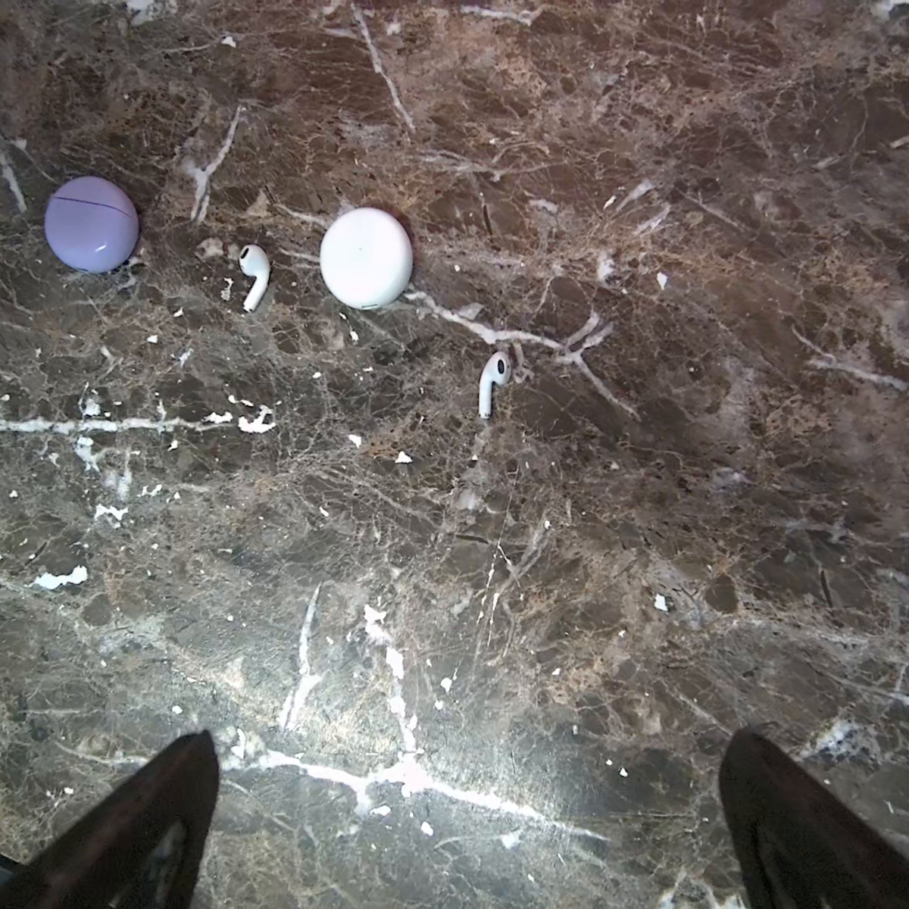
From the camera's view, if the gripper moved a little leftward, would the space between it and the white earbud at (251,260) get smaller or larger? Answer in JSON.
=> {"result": "smaller"}
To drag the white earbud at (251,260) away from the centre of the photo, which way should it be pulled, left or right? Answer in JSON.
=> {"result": "left"}
